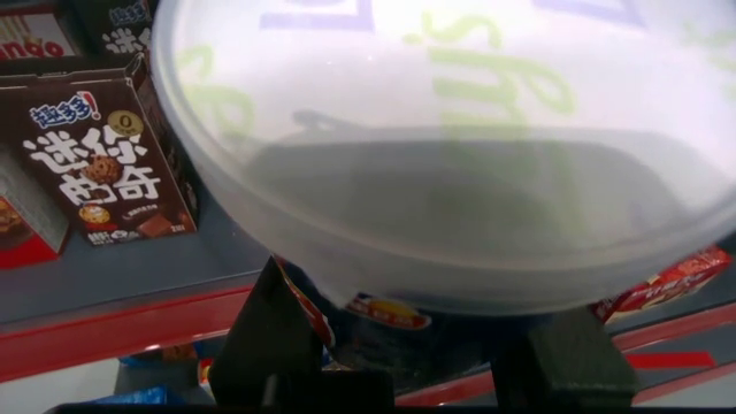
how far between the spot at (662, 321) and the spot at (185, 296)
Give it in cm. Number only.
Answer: 82.0
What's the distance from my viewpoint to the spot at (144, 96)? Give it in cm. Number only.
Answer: 25.1
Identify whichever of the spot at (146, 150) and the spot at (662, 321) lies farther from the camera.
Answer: spot at (662, 321)
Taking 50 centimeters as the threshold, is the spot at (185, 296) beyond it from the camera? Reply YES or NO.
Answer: NO
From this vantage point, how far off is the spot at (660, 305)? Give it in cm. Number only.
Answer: 70.7
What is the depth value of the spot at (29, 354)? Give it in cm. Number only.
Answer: 28.6
